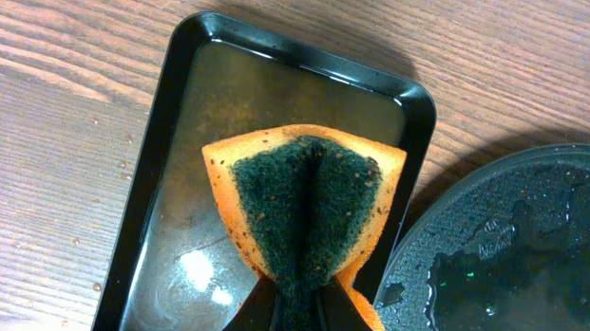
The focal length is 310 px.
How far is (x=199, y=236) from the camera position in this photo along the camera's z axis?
24.6 cm

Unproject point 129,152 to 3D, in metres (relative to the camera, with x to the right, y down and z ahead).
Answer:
(-0.127, -0.010, 0.238)

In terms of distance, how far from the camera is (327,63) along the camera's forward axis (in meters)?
0.225

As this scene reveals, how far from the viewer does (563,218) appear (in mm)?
275

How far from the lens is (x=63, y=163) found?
0.234 meters

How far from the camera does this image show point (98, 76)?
230mm

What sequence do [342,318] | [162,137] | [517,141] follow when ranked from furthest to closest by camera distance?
[517,141], [162,137], [342,318]

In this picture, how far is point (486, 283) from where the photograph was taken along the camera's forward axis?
10.78 inches

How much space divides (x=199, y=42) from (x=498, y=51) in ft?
0.806

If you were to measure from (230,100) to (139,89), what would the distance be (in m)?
0.069

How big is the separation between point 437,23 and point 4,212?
14.60 inches

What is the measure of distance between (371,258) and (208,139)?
0.160m

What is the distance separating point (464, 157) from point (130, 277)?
292 millimetres

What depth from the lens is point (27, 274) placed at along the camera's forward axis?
0.239m

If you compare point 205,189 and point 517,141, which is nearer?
point 205,189

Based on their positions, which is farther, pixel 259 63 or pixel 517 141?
pixel 517 141

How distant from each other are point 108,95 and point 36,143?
0.212 feet

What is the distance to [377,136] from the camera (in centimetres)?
25.2

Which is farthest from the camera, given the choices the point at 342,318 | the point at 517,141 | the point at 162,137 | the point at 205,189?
the point at 517,141

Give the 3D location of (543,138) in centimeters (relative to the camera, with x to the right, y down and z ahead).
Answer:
(22.3, -2.4, 27.1)

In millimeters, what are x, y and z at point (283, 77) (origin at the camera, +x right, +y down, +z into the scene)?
(-9, -69, 240)

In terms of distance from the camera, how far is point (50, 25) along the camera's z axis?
0.735 feet

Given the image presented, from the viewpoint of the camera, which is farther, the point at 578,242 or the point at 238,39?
the point at 578,242
